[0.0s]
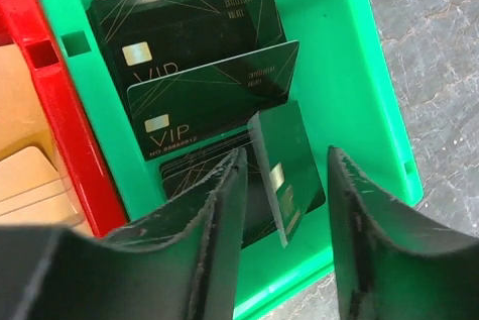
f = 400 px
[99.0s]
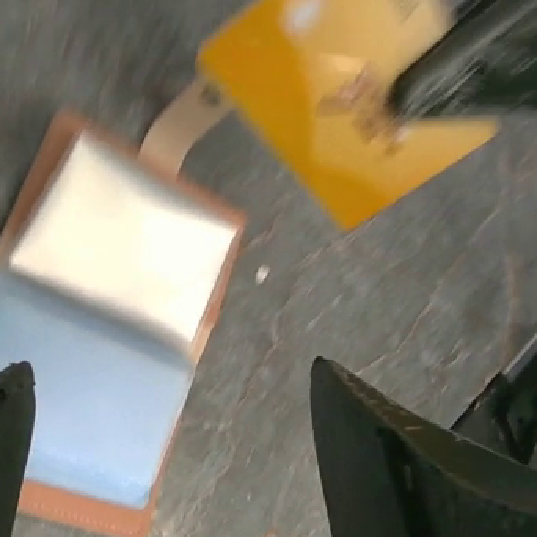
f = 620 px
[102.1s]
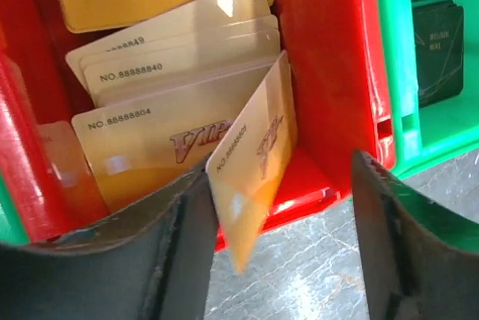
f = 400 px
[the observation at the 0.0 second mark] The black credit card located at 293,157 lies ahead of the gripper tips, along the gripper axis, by 0.039m.
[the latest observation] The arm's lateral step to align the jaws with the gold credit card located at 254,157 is 0.012m to the left.
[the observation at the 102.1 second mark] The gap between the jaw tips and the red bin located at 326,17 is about 0.056m.
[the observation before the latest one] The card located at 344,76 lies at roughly 0.160m from the camera.
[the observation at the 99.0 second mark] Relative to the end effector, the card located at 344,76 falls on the right.
